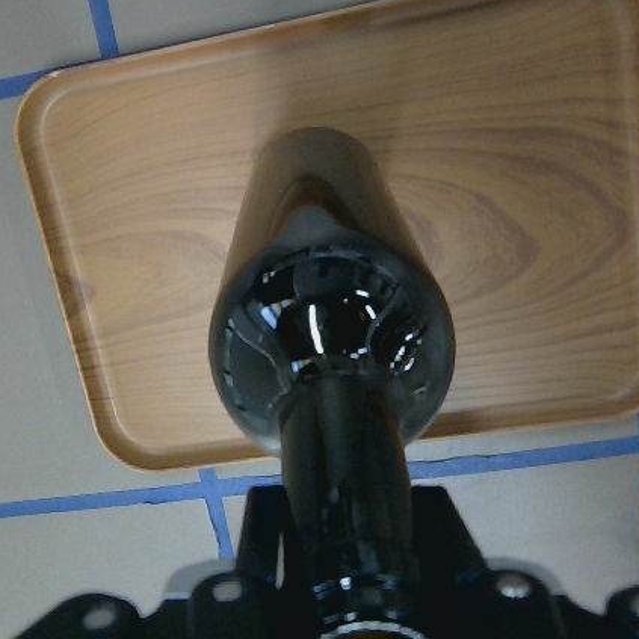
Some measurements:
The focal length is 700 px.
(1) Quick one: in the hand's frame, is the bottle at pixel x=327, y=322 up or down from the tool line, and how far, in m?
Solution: up 0.044
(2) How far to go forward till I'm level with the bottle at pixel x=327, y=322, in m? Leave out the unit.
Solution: 0.024
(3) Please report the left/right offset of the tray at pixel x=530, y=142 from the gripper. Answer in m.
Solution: right 0.103
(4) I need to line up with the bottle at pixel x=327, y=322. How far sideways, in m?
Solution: left 0.004
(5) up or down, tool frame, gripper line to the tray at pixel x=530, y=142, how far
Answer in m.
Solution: up 0.104
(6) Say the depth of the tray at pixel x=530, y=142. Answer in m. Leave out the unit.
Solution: 0.338
